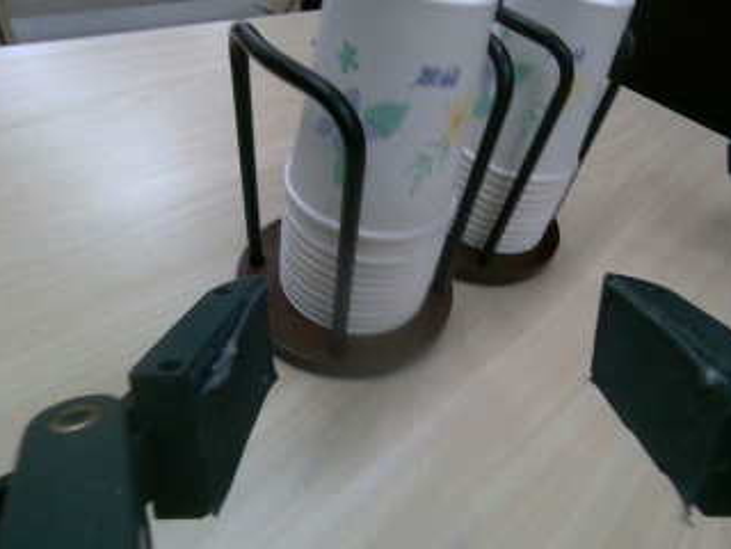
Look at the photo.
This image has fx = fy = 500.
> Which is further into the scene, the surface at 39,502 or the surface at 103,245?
surface at 103,245
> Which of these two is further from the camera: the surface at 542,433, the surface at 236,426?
surface at 542,433
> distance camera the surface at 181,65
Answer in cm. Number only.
40
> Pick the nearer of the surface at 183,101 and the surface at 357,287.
surface at 357,287
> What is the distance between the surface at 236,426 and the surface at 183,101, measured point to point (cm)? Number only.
34
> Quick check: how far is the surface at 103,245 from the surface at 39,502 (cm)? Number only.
22
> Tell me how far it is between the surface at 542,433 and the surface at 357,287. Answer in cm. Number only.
10
